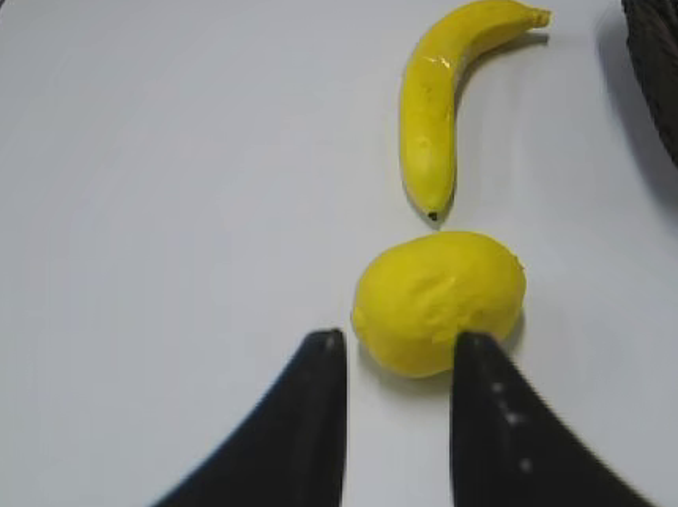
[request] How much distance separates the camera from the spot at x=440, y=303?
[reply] 35 cm.
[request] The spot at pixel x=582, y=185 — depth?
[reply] 45 cm.
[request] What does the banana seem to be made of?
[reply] Plastic or painted foam, like a toy
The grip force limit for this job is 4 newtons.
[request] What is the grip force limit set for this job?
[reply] The grip force limit is 4 newtons.
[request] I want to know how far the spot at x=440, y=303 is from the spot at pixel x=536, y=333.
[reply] 7 cm.
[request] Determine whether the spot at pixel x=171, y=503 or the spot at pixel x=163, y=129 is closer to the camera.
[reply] The spot at pixel x=171, y=503.
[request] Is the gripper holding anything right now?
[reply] The gripper's fingers are open and it does not appear to be holding anything.
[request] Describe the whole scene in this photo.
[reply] A yellow banana and a rounded, lemon-like yellow object lie on a plain white surface. Two dark gripper fingers reach in from the bottom, and part of a dark, rough-textured object shows at the upper right edge.
